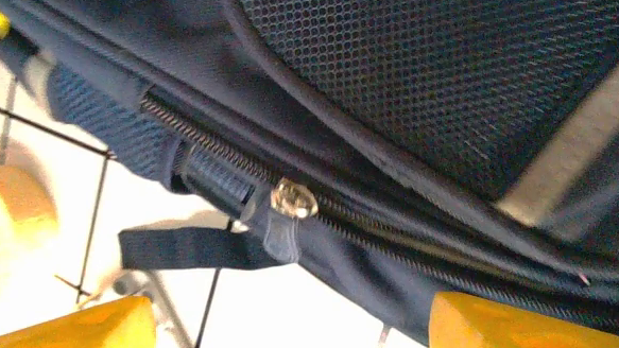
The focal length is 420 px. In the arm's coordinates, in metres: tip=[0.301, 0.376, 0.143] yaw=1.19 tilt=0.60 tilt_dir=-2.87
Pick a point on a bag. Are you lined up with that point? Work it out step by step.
Bag: at (383, 83)
Spot straight below the gripper: (348, 264)
Gap right in the picture ≈ 0.018 m
Gap up in the picture ≈ 0.055 m
Picture right, in the arm's axes = (cos(yaw), sin(yaw)) = (cos(1.19), sin(1.19)) = (0.372, 0.928)
Picture up, in the arm's axes = (-sin(yaw), cos(yaw)) = (-0.928, 0.372)
Move = gap right × picture right + gap up × picture up = 0.018 × (0.372, 0.928) + 0.055 × (-0.928, 0.372) = (-0.044, 0.037) m
New position = tip + move = (0.301, 0.376) + (-0.044, 0.037) = (0.257, 0.413) m
Distance to move = √((-0.044)² + 0.037²) = 0.057 m
Lined up (within 0.02 m)? 0.057 ≥ 0.02, so no
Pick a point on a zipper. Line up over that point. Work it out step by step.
Zipper: at (292, 199)
Spot straight below the gripper: (348, 264)
Gap right in the picture ≈ -0.011 m
Gap up in the picture ≈ 0.024 m
Picture right, in the arm's axes = (cos(yaw), sin(yaw)) = (cos(1.19), sin(1.19)) = (0.372, 0.928)
Picture up, in the arm's axes = (-sin(yaw), cos(yaw)) = (-0.928, 0.372)
Move = gap right × picture right + gap up × picture up = -0.011 × (0.372, 0.928) + 0.024 × (-0.928, 0.372) = (-0.026, -0.001) m
New position = tip + move = (0.301, 0.376) + (-0.026, -0.001) = (0.275, 0.375) m
Distance to move = √((-0.026)² + (-0.001)²) = 0.026 m
Lined up to begin with (within 0.02 m)? 0.026 ≥ 0.02, so no
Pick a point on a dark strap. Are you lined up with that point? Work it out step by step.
Dark strap: at (192, 247)
Spot straight below the gripper: (348, 264)
Gap right in the picture ≈ -0.112 m
Gap up in the picture ≈ -0.015 m (measured in the arm's xy plane; from this camera angle, the point appears above the landing spot)
Picture right, in the arm's axes = (cos(yaw), sin(yaw)) = (cos(1.19), sin(1.19)) = (0.372, 0.928)
Picture up, in the arm's axes = (-sin(yaw), cos(yaw)) = (-0.928, 0.372)
Move = gap right × picture right + gap up × picture up = -0.112 × (0.372, 0.928) + (-0.015) × (-0.928, 0.372) = (-0.028, -0.110) m
New position = tip + move = (0.301, 0.376) + (-0.028, -0.110) = (0.273, 0.266) m
Distance to move = √((-0.028)² + (-0.110)²) = 0.114 m
Lined up (within 0.02 m)? 0.114 ≥ 0.02, so no
